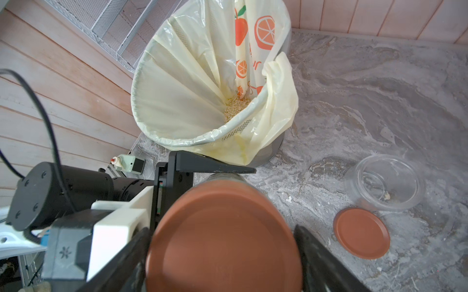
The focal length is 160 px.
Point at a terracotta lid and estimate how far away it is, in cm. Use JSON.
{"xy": [361, 232], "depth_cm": 31.2}
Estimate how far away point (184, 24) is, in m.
0.310
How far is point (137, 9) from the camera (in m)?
0.520
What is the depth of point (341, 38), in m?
0.452
